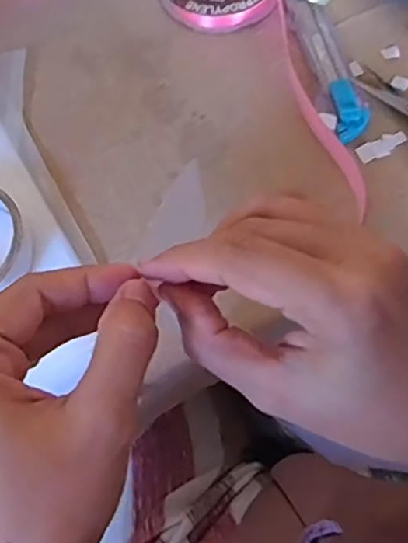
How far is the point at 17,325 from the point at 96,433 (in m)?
0.045

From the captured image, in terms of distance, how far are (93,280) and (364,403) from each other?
0.331 ft

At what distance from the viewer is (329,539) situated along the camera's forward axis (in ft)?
1.204

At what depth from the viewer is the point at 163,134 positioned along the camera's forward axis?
0.430 m

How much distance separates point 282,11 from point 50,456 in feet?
1.280

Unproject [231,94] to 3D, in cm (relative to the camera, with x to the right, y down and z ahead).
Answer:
(2.0, -12.8, 43.8)

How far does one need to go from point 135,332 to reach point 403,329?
3.35 inches

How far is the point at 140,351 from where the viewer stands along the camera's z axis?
200 mm

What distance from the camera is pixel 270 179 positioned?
1.378 feet

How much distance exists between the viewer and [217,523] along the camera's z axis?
17.52 inches

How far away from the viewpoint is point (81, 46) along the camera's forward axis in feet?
1.521

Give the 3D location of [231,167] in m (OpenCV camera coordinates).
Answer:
(0.019, -0.072, 0.422)

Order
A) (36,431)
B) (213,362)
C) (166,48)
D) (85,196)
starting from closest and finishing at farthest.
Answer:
(36,431) < (213,362) < (85,196) < (166,48)

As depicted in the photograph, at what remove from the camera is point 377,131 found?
427 millimetres

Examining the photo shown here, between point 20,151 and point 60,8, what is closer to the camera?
point 20,151

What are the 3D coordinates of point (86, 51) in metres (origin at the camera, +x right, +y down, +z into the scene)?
(-0.090, -0.170, 0.461)

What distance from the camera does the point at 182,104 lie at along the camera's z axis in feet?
1.442

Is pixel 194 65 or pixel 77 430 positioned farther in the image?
pixel 194 65

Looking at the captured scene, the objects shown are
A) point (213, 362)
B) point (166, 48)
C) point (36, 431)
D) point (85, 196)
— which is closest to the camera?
point (36, 431)

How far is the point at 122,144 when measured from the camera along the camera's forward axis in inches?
16.76

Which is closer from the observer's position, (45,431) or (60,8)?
(45,431)

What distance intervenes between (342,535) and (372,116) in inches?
10.65

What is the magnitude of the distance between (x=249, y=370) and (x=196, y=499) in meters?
0.279
